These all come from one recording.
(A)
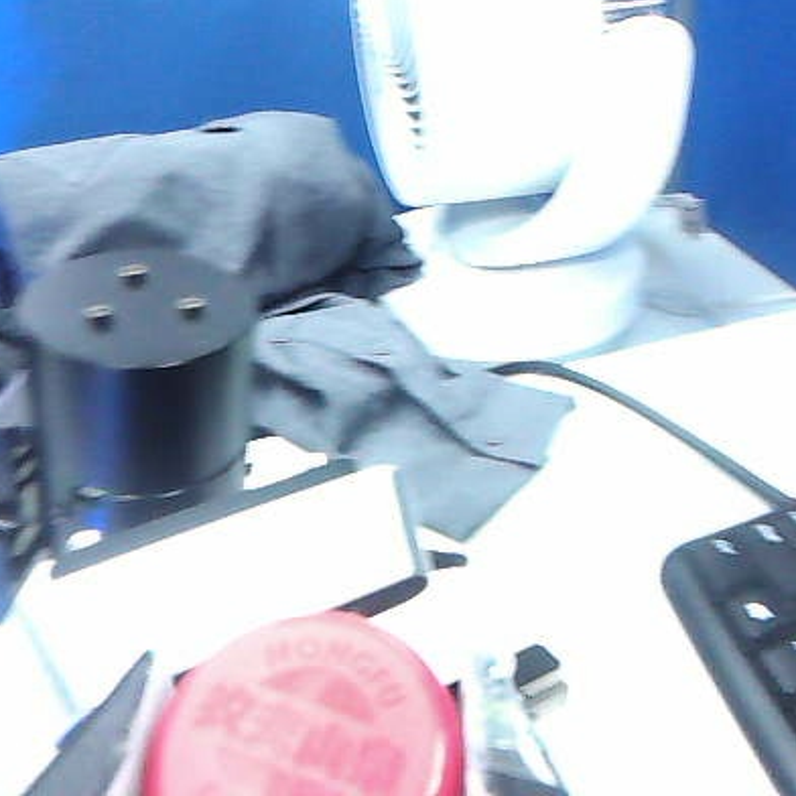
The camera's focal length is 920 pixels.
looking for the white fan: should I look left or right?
Right
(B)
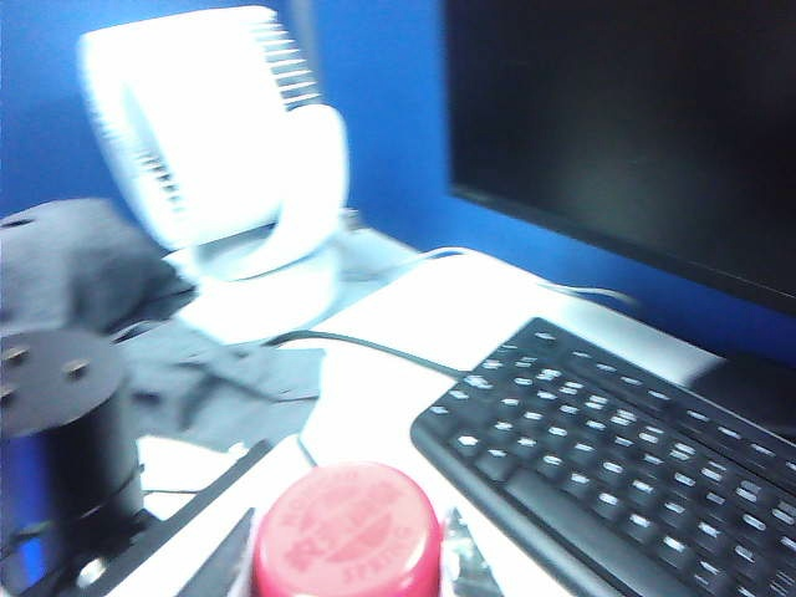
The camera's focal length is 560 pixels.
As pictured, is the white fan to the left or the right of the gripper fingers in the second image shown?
Left
